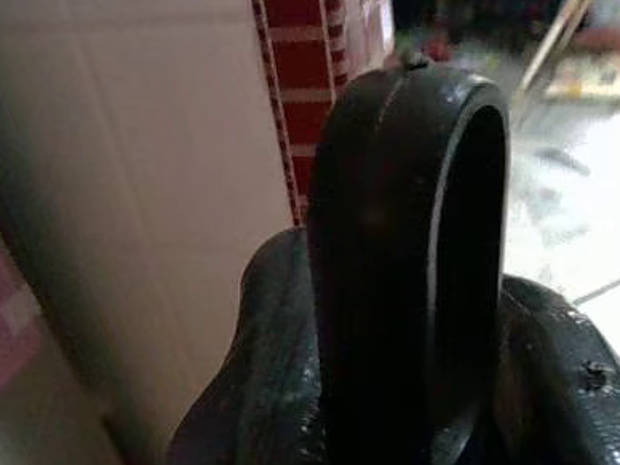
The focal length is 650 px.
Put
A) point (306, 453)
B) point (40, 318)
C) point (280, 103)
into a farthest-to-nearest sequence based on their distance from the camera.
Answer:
point (40, 318) > point (280, 103) > point (306, 453)

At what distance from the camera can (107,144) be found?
66.9 cm

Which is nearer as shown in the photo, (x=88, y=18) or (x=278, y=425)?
(x=278, y=425)

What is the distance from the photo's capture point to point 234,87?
0.578 m

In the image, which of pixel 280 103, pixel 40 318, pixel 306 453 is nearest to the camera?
pixel 306 453

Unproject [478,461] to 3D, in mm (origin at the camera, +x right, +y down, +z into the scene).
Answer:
(17, 23, 65)

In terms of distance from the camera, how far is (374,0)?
0.601 meters

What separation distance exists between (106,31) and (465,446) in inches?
23.59

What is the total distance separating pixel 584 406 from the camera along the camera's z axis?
6.0 centimetres

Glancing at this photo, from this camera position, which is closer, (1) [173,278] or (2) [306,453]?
(2) [306,453]

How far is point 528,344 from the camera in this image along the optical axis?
0.225ft

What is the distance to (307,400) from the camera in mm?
62

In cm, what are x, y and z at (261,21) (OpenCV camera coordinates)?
(-3.8, -16.8, 53.1)

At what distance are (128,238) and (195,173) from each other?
0.459 feet

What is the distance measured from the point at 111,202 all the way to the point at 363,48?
32.1 centimetres

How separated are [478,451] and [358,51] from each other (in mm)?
521

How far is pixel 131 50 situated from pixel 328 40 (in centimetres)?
18.9

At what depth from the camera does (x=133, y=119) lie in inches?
25.23

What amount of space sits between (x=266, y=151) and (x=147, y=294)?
275 mm

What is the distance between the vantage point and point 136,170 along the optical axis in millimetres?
676

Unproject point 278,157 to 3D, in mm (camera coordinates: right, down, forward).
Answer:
(-28, -68, 599)

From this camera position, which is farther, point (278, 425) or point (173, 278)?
point (173, 278)

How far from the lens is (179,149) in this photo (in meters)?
0.641
